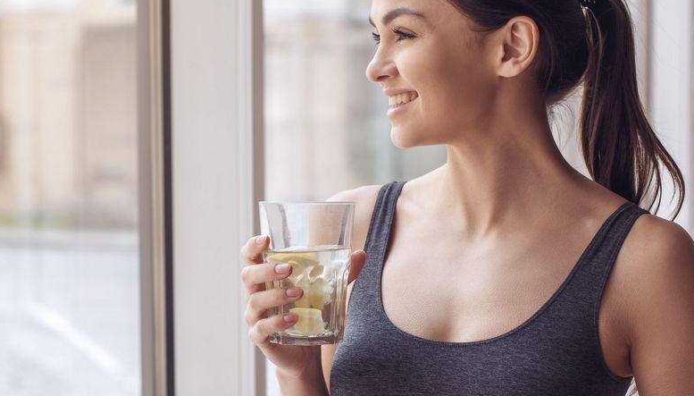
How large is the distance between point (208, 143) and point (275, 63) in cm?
98

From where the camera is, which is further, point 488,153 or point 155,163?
point 155,163

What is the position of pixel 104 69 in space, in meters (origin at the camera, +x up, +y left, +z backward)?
(0.21, 0.40, -1.60)

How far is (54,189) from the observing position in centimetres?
153

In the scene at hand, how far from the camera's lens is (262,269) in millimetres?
1073

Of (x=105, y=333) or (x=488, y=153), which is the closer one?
(x=488, y=153)

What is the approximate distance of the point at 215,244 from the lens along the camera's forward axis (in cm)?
156

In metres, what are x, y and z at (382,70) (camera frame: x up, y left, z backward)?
(0.16, -0.04, -1.19)

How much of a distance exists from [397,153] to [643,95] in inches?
30.1

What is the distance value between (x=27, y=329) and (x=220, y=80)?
489 millimetres

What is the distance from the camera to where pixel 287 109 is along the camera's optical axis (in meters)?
2.90

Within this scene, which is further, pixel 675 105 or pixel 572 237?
pixel 675 105

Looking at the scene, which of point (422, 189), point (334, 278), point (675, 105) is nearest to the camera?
point (334, 278)

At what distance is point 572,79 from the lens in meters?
1.33

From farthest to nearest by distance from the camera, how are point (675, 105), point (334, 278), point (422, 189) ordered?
point (675, 105), point (422, 189), point (334, 278)

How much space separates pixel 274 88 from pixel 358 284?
4.16 feet

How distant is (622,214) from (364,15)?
1657 mm

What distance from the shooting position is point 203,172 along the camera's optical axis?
157 cm

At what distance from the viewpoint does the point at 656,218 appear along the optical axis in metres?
1.21

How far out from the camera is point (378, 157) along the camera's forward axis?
2953 mm

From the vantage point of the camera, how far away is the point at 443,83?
1.19 m

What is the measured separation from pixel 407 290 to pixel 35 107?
25.2 inches

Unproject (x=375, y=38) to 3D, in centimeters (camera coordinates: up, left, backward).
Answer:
(21, -4, -132)
